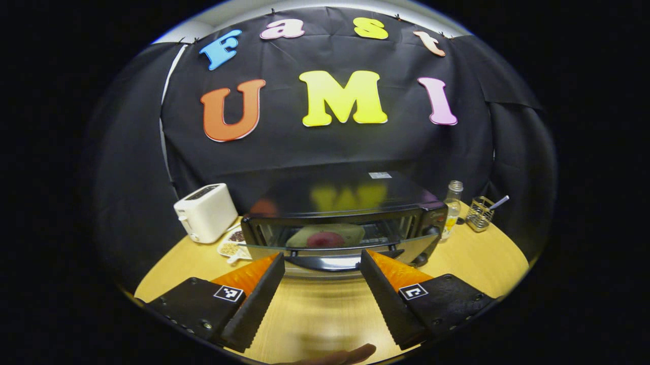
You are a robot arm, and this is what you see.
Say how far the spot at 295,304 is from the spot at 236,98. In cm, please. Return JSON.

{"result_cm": 79.5}

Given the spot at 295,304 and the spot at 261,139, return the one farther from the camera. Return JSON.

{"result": "spot at 261,139"}

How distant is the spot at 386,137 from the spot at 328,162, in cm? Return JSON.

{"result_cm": 26.3}

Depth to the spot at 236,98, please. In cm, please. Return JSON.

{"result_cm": 51.2}

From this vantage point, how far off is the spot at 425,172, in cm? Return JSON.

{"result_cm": 62.8}

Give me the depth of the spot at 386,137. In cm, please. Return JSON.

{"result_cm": 59.0}

